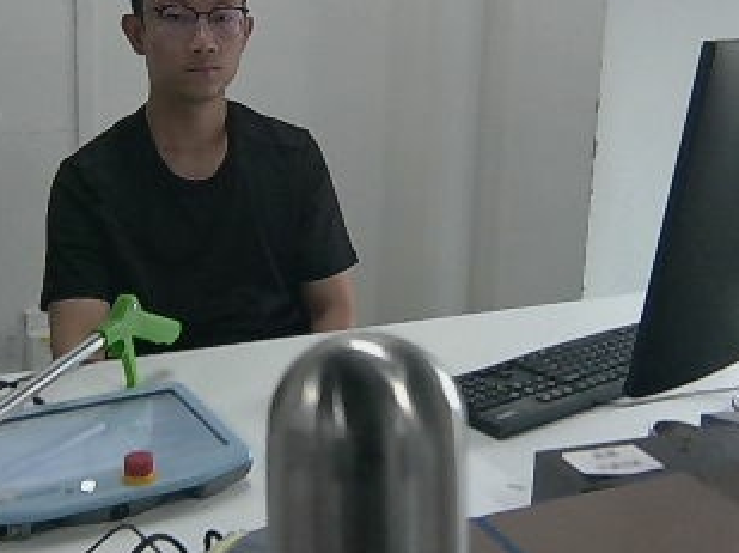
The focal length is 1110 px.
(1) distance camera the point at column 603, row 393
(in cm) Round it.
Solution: 136 centimeters
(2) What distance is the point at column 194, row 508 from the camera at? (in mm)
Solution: 1058 millimeters
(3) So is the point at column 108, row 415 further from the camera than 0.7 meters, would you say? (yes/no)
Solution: Yes
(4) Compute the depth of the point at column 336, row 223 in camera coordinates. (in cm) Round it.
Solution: 178 centimeters
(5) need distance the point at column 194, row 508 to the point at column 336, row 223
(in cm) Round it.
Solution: 79 centimeters
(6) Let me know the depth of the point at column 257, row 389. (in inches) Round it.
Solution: 54 inches
